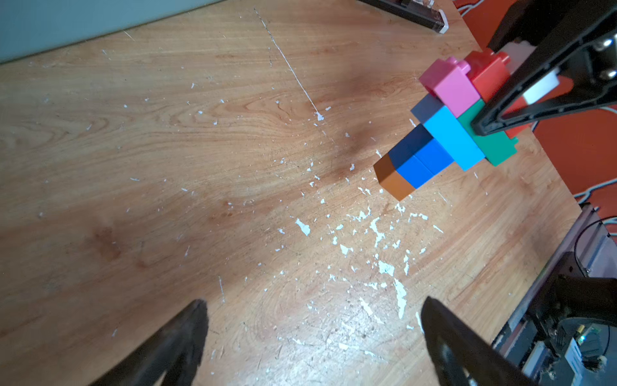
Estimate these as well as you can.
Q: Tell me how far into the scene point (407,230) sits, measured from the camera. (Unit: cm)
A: Roughly 28.8cm from the viewpoint.
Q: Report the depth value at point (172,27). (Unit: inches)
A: Its depth is about 9.9in.
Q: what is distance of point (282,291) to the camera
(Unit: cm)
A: It's about 20.9cm away.
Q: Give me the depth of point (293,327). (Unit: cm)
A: 20.3cm.
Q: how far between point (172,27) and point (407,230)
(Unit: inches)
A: Roughly 14.6in.
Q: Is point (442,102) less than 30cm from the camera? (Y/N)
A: Y
